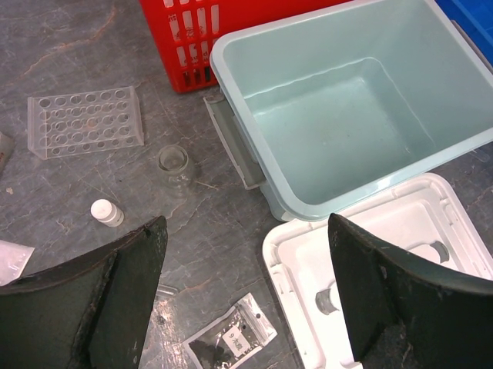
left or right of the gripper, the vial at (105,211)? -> left
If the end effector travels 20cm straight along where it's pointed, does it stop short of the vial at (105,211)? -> no
